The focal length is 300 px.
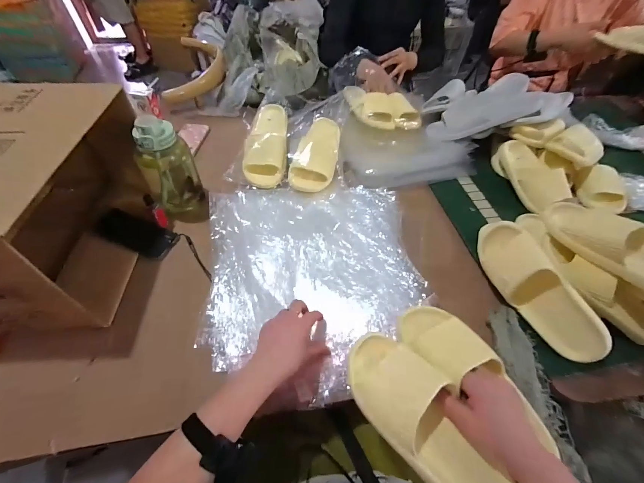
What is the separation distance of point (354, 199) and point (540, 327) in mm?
443

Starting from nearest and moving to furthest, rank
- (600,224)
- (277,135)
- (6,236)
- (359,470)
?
(6,236)
(359,470)
(600,224)
(277,135)

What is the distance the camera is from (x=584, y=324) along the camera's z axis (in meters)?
0.49

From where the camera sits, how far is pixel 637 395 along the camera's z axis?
0.52 metres

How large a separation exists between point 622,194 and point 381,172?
2.057ft

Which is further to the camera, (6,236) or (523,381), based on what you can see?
(523,381)

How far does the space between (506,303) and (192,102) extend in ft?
3.76

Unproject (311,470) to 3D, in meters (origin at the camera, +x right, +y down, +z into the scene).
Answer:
(-0.017, 0.384, 0.497)

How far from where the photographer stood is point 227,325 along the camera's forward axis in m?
0.51

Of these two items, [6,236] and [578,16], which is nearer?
[6,236]

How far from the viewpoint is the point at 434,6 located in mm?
1145

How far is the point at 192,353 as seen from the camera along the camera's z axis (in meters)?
0.71

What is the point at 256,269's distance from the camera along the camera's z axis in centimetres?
58.1

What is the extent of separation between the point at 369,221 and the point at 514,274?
29.6 centimetres

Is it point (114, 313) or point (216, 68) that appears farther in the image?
point (216, 68)

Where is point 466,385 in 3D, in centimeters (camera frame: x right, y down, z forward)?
(18.0, 18.1, 37.2)

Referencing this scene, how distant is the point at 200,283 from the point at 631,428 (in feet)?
3.04

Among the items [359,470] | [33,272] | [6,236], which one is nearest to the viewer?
[6,236]

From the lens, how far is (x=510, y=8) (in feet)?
4.03

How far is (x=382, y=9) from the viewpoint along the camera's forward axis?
110.4 centimetres

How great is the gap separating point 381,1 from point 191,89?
0.76 meters

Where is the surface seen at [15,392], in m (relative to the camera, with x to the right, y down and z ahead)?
(-0.480, 0.237, 0.466)

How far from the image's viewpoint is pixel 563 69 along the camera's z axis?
1349mm
